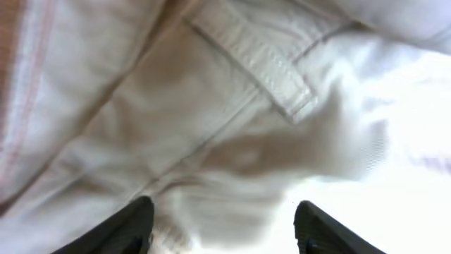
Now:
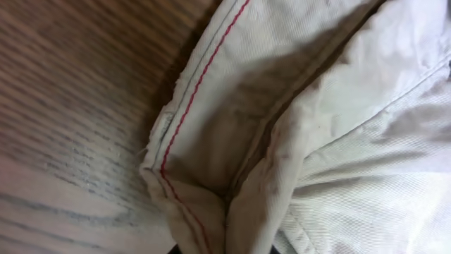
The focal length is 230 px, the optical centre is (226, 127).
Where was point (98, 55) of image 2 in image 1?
out of view
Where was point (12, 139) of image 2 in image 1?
out of view
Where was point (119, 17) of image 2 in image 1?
out of view
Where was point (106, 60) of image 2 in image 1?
out of view
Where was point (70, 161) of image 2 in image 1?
out of view
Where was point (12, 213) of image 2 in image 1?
out of view
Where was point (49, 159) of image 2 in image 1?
out of view
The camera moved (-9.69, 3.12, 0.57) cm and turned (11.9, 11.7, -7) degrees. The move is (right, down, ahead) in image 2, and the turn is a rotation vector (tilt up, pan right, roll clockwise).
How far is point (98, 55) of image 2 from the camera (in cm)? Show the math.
Match in image 1: out of view, so can't triangulate
Depth ≈ 7.4 cm
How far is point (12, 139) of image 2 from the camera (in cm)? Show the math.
Match in image 1: out of view, so can't triangulate
Depth ≈ 7.7 cm
